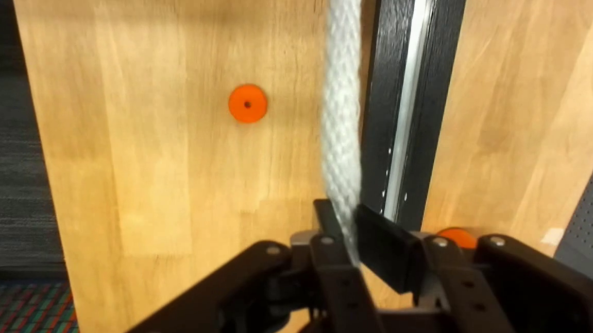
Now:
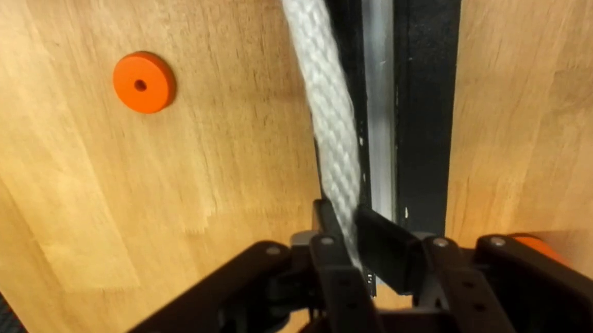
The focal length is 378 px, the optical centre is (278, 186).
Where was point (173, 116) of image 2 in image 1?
[258, 127]
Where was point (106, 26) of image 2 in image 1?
[233, 65]
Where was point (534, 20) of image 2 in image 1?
[472, 101]
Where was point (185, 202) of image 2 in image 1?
[247, 188]
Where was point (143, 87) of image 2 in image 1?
[248, 106]
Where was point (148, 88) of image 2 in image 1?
[251, 107]
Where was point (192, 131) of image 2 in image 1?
[268, 139]
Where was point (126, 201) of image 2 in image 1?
[204, 183]
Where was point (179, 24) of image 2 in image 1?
[279, 72]
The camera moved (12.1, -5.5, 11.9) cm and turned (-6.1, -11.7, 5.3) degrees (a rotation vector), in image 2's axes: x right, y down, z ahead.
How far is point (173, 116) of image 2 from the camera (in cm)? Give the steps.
In image 1: (258, 127)
Lens distortion: small
With the camera's turn undone = (258, 127) rotated by (6.1, 11.7, -5.3) degrees = (329, 83)
Parallax in x = 329 - 173 = 156 px
Pixels from centre = 329 - 278 = 51 px
Depth = (focal length · move right - pixels from centre · move ahead) / parallax = (378 · 12.1 - 51 · 11.9) / 156 = (4573.8 - 606.9) / 156 = 3966.9 / 156 = 25.4 cm
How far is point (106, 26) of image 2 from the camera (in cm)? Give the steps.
In image 1: (233, 65)
Lens distortion: small
With the camera's turn undone = (233, 65) rotated by (6.1, 11.7, -5.3) degrees = (297, 21)
Parallax in x = 297 - 106 = 191 px
Pixels from centre = 297 - 278 = 19 px
Depth = (focal length · move right - pixels from centre · move ahead) / parallax = (378 · 12.1 - 19 · 11.9) / 191 = (4573.8 - 226.1) / 191 = 4347.7 / 191 = 22.8 cm
